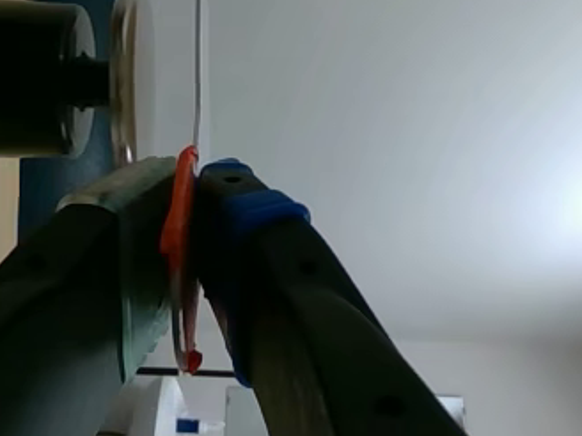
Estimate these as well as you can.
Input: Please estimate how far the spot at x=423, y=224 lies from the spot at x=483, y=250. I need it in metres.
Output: 0.239 m.
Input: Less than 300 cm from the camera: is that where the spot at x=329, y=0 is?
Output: Yes.
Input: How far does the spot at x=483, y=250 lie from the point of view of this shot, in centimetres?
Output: 197.2 cm.
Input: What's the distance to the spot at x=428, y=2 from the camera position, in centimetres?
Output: 118.1 cm.
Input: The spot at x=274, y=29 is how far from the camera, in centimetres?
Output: 123.6 cm.
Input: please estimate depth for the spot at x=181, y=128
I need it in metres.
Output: 1.489 m.
